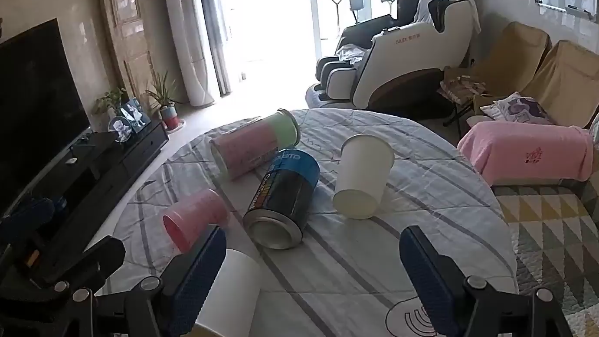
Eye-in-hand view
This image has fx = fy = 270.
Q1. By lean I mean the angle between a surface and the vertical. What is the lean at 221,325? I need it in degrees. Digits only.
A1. 37

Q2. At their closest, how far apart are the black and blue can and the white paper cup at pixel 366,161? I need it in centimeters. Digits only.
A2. 2.4

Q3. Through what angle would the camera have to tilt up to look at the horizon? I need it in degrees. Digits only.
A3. 36

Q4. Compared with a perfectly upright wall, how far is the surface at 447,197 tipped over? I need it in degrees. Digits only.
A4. 90

